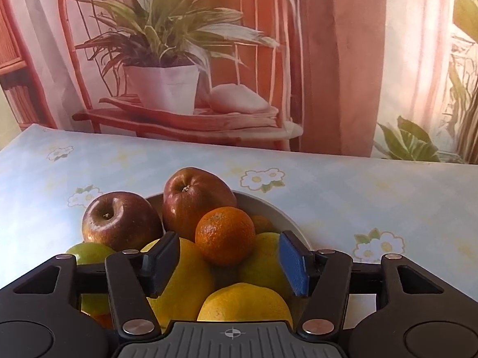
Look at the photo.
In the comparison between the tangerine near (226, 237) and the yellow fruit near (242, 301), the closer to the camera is the yellow fruit.
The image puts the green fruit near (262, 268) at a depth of 179 millimeters.
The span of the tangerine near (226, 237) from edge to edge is 37 millimeters.
